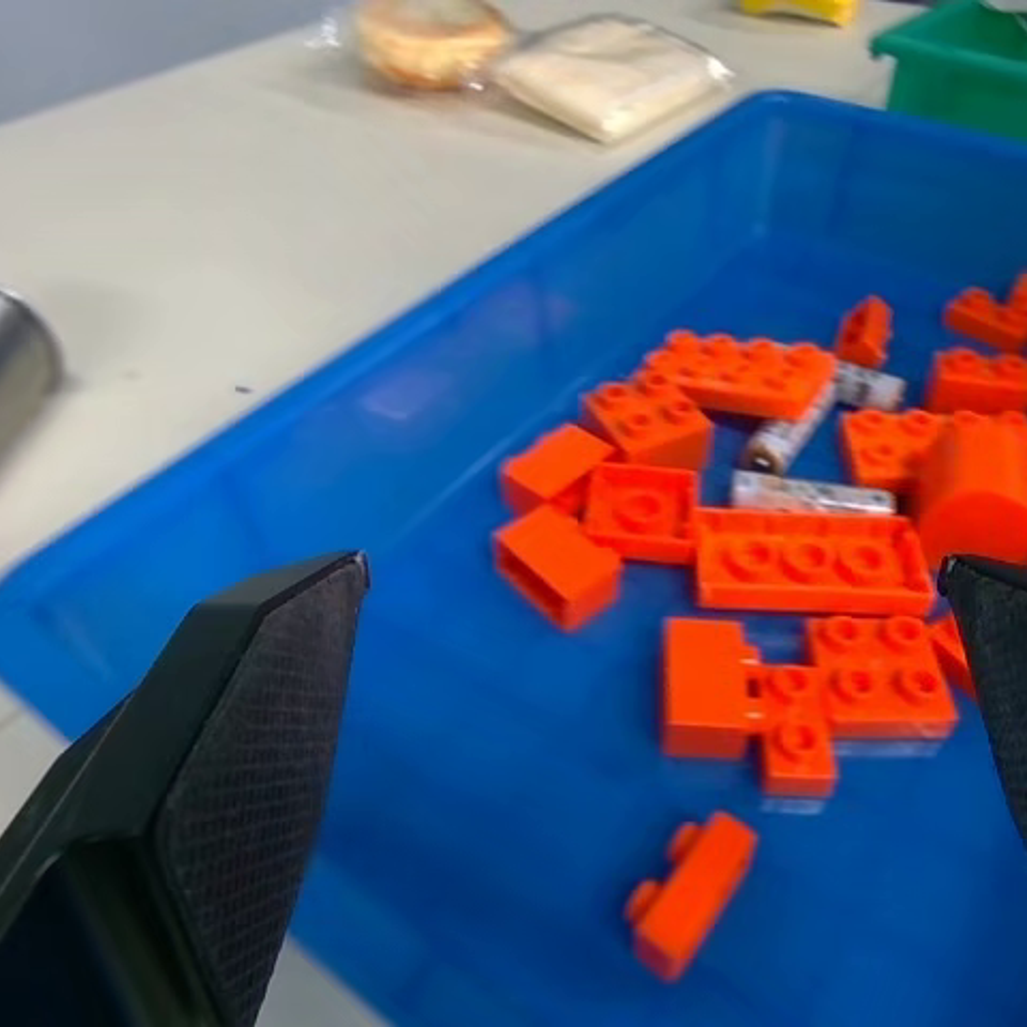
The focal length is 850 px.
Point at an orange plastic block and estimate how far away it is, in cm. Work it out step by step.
Position in the image: (675, 914)
Opposite edges: (640, 959), (734, 818)
Size in the image = √((734 - 640)² + (959 - 818)²) = 169 px
Real size ≈ 3.3 cm
Distance from the camera = focal length · real size / size in the image = 850 · 3.3 / 169 = 16.6 cm
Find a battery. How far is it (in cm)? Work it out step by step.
Position in the image: (756, 491)
Opposite edges: (732, 488), (894, 498)
Size in the image = √((894 - 732)² + (498 - 488)²) = 162 px
Real size ≈ 4.6 cm
Distance from the camera = focal length · real size / size in the image = 850 · 4.6 / 162 = 24.1 cm
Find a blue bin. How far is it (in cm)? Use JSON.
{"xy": [508, 796], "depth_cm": 19.3}
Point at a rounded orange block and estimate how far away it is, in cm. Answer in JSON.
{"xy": [974, 486], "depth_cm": 22.2}
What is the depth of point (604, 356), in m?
0.308
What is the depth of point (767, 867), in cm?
17.9
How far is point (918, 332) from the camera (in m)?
0.325
